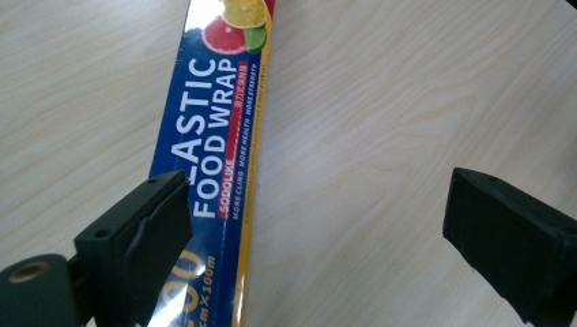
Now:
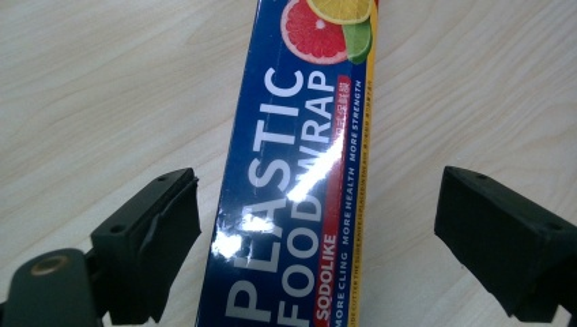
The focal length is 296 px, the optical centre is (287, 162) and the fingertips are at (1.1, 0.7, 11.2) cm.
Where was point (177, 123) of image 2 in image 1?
[137, 111]
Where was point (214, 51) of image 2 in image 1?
[167, 59]
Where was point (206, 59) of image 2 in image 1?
[160, 64]
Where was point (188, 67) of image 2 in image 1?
[146, 71]
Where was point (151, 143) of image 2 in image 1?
[117, 126]
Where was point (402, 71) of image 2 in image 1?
[314, 67]
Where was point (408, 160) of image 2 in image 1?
[320, 132]
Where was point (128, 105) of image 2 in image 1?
[99, 99]
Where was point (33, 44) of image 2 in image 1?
[24, 58]
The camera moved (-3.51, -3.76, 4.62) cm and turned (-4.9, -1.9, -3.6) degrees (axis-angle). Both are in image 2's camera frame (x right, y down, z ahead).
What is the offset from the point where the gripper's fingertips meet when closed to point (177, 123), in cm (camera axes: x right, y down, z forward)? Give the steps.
In image 1: (137, 111)
Lens distortion: small
With the camera's turn undone = (137, 111) rotated by (4.9, 1.9, 3.6) degrees = (151, 76)
Parallax in y = 76 - 123 = -47 px
Pixels from centre = 76 - 162 = -86 px
Depth = (focal length * move down - pixels from centre * move ahead) / parallax = (296 * (-3.76) - (-86) * 4.62) / (-47) = (-1112.96 - (-397.32)) / (-47) = -715.64 / (-47) = 15.2 cm
Right of the camera = (x - centre x) * depth / focal length = (177 - 287) * 15.2 / 296 = -5.6 cm
Down from the camera = (y - centre y) * depth / focal length = (123 - 162) * 15.2 / 296 = -2.0 cm
Offset = (right, down, depth) - fingertips = (-5.6, -2.0, 15.2) - (1.1, 0.7, 11.2) = (-6.7, -2.7, 4.0) cm
Between the fingers? no
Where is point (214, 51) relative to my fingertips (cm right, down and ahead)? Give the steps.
In image 1: (167, 59)
Lens distortion: small
With the camera's turn undone = (167, 59) rotated by (4.9, 1.9, 3.6) degrees = (182, 24)
Parallax in x = 182 - 214 = -32 px
Pixels from centre = 182 - 287 = -105 px
Depth = (focal length * move right - pixels from centre * move ahead) / parallax = (296 * (-3.51) - (-105) * 4.62) / (-32) = (-1038.96 - (-485.1)) / (-32) = -553.86 / (-32) = 17.3 cm
Right of the camera = (x - centre x) * depth / focal length = (214 - 287) * 17.3 / 296 = -4.3 cm
Down from the camera = (y - centre y) * depth / focal length = (51 - 162) * 17.3 / 296 = -6.5 cm
Offset = (right, down, depth) - fingertips = (-4.3, -6.5, 17.3) - (1.1, 0.7, 11.2) = (-5.4, -7.2, 6.1) cm
Between the fingers? no
